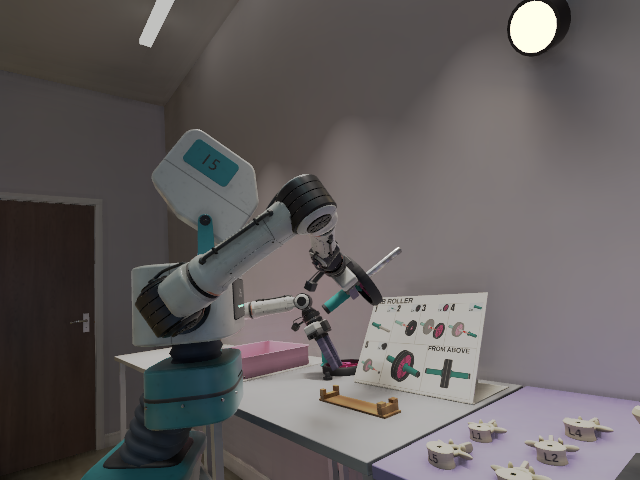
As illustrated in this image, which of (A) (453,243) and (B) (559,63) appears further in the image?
(A) (453,243)

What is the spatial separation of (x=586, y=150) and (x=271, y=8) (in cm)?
190.5

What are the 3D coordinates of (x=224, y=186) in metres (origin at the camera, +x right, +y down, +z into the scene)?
(-0.239, -0.134, 0.949)

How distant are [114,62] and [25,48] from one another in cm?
57.8

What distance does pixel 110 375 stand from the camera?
3152mm

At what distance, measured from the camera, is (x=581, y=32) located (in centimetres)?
96.8

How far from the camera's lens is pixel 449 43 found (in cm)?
126.7

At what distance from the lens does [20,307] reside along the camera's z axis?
9.389ft

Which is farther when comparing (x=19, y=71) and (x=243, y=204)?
(x=19, y=71)

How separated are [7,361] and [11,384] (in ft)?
0.556

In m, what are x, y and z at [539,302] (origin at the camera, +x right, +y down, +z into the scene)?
(0.600, 0.171, 1.036)

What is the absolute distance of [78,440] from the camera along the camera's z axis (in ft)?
9.695

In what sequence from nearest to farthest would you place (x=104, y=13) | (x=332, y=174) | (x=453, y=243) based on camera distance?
(x=453, y=243)
(x=332, y=174)
(x=104, y=13)

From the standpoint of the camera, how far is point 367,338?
130.3cm

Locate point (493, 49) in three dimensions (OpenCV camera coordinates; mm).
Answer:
(526, -577, 1149)

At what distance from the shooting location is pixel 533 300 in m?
1.048

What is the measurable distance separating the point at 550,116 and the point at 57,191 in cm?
348.7

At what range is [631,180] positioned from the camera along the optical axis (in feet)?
2.901

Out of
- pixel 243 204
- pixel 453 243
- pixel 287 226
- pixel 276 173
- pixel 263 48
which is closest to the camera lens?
pixel 287 226

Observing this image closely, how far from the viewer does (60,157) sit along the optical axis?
3171 millimetres

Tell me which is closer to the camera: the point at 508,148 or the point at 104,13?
the point at 508,148

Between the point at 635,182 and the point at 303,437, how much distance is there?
0.954m

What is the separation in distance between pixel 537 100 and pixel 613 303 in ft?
1.854
